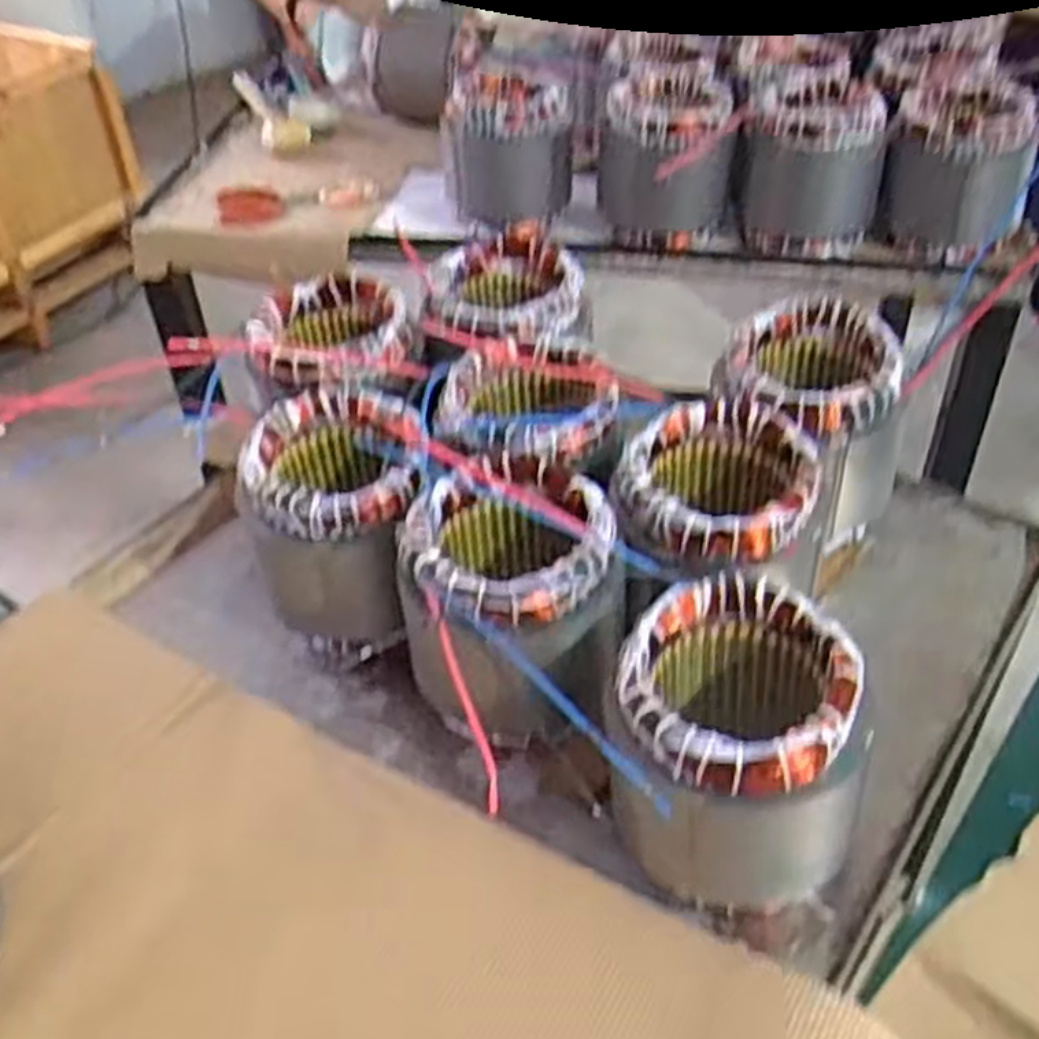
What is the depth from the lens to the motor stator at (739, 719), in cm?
66.8
